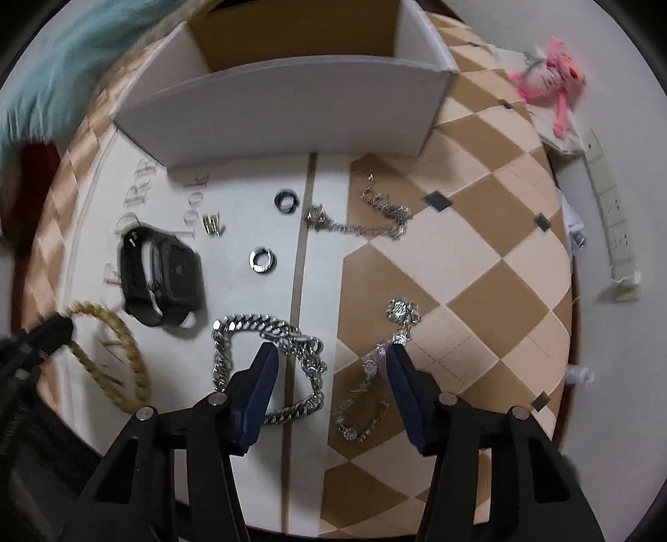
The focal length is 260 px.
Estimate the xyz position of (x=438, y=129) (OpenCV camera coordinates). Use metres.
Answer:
(0.073, -0.105, 0.141)

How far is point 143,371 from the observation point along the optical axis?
0.126m

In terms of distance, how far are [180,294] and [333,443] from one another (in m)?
0.112

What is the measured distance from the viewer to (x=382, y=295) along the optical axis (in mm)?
127

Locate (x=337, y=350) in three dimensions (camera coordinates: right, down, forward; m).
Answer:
(0.003, 0.033, 0.125)

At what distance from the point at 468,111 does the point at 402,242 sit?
12.9cm

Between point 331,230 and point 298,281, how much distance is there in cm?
3.2

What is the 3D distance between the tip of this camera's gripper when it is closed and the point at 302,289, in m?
0.037

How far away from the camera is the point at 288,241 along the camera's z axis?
133 millimetres

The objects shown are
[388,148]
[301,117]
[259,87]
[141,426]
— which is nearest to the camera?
[141,426]

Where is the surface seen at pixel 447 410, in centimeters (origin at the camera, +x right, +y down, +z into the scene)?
(3.7, 4.0, 6.9)

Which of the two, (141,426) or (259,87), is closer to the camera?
(141,426)

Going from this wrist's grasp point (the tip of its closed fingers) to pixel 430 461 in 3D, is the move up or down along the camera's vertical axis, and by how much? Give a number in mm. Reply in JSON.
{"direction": "down", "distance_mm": 65}

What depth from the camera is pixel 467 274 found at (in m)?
0.127

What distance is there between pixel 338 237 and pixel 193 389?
0.391ft

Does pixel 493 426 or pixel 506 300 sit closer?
pixel 493 426

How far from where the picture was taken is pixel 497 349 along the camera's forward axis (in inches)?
4.72

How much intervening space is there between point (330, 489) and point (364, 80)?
0.687 feet

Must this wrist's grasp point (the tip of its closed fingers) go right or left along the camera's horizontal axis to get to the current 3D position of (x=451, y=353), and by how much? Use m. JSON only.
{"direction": "right", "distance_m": 0.062}

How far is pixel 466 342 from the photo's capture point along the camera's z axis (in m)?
0.122

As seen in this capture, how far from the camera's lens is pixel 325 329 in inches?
4.98

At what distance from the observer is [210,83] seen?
0.080 metres

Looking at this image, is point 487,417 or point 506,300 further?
point 506,300

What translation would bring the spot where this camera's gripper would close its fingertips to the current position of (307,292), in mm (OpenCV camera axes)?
(-13, -32, 0)

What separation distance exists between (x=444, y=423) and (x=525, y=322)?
0.328ft

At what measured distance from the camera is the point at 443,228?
0.131 m

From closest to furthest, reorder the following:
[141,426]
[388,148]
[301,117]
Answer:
[141,426] < [301,117] < [388,148]
